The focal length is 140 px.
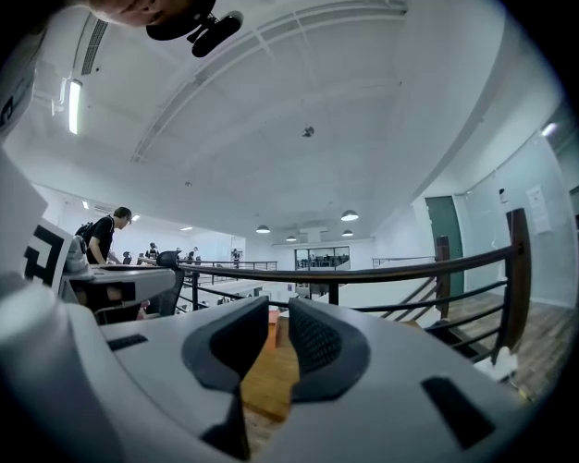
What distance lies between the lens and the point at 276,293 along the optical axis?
663.9 cm

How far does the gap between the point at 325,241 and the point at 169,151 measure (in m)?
6.69

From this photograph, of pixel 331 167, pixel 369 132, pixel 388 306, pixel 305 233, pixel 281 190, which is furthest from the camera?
pixel 305 233

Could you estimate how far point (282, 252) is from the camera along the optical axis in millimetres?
6921

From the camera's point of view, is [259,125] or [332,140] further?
[332,140]

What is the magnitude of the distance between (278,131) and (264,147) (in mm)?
493

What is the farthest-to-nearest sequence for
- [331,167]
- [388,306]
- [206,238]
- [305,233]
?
[305,233], [206,238], [331,167], [388,306]

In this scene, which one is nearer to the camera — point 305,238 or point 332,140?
point 332,140

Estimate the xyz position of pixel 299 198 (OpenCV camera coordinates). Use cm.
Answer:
(32.1, -109.3, 448.3)

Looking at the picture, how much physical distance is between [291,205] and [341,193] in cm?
175.0

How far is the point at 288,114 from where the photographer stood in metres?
1.98

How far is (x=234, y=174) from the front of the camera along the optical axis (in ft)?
10.86

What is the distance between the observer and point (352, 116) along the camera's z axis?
1964mm

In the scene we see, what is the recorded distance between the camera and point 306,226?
261.57 inches

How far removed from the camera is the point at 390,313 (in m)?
1.70

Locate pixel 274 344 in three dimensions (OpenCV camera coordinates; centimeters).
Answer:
(-5.6, 45.2, 46.4)

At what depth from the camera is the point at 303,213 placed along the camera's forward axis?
17.952ft

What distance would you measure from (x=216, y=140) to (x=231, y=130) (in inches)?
15.48

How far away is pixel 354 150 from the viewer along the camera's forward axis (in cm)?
267.1

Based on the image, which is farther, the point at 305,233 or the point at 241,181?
the point at 305,233

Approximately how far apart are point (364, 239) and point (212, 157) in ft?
22.28

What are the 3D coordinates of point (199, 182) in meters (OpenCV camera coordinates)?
(-2.395, -1.319, 3.182)

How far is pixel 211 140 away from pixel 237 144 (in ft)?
1.80
